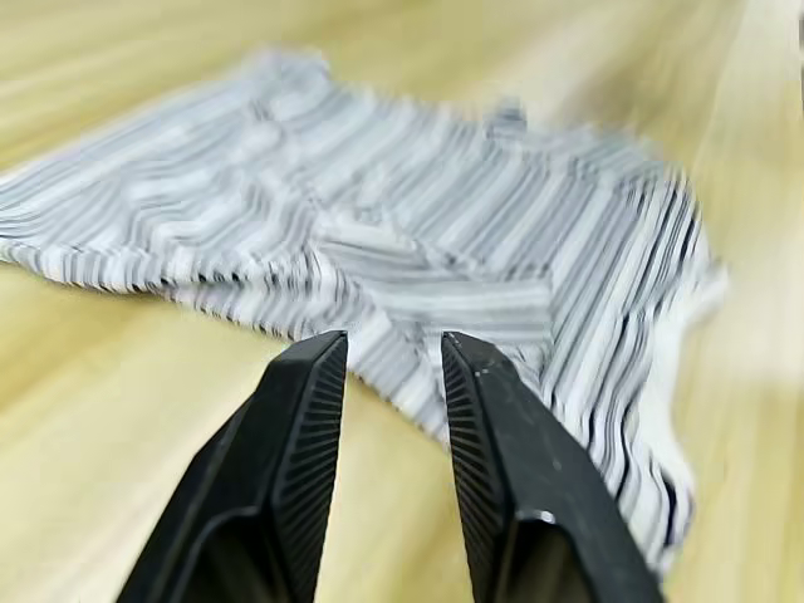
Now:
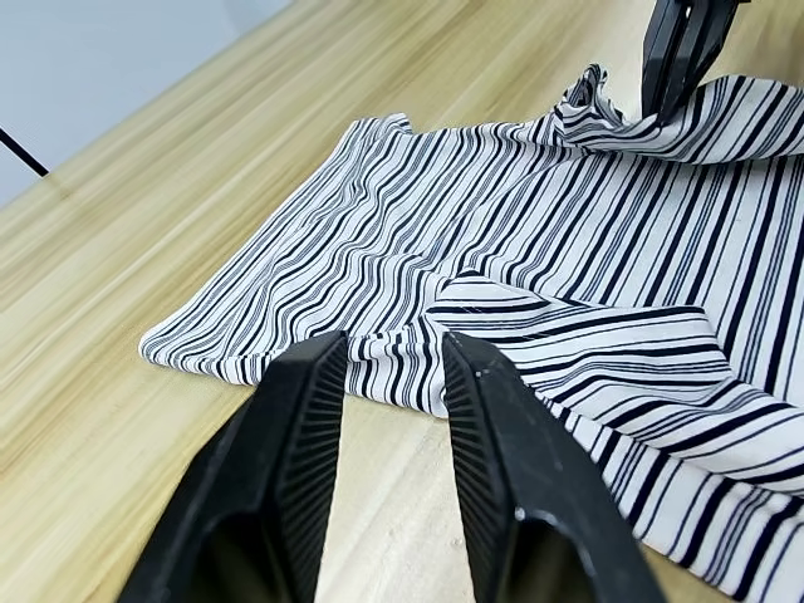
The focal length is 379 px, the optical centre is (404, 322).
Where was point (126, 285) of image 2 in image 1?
out of view
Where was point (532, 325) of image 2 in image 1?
[414, 280]
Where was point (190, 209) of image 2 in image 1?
[38, 77]
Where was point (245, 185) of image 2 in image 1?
[119, 70]
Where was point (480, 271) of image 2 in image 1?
[376, 226]
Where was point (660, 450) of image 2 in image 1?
hidden
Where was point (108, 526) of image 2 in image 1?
out of view
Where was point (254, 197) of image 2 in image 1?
[128, 87]
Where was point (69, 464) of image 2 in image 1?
out of view
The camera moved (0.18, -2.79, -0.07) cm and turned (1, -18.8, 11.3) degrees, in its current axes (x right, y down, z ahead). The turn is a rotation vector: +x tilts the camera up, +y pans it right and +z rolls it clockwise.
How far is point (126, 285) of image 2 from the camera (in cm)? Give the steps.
Match in image 1: out of view, so can't triangulate
Estimated depth ≈ 36.1 cm
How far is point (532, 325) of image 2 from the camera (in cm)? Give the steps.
Match in image 1: (414, 280)
Lens distortion: small
Corrected for the turn = (414, 280) rotated by (-1, 18.8, -11.3) degrees = (535, 270)
Parallax in y = 270 − 325 = -55 px
Pixels from centre = 270 − 322 = -52 px
Depth = (focal length × move down − pixels from centre × move ahead) ÷ parallax = (379 × (-2.79) − (-52) × (-0.07)) ÷ (-55) = (-1057.41 − 3.64) ÷ (-55) = -1061.05 ÷ (-55) = 19.3 cm
